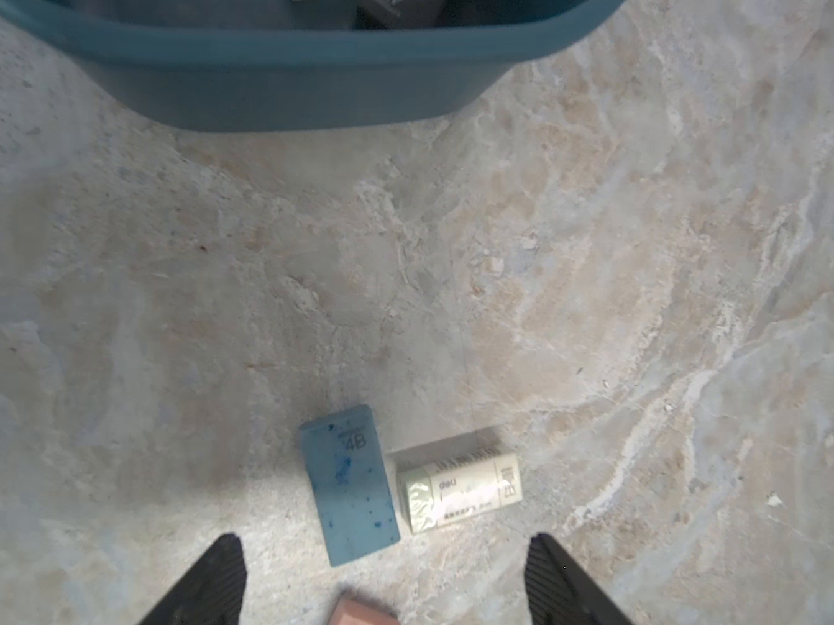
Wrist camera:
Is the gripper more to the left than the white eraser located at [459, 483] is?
Yes
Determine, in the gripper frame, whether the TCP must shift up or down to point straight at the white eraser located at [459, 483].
Down
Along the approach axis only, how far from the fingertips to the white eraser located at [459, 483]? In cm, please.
4cm
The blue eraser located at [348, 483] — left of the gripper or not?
Yes
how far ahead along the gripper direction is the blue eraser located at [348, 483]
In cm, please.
4cm
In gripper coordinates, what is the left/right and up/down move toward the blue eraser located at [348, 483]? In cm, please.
Left: 1cm; down: 2cm
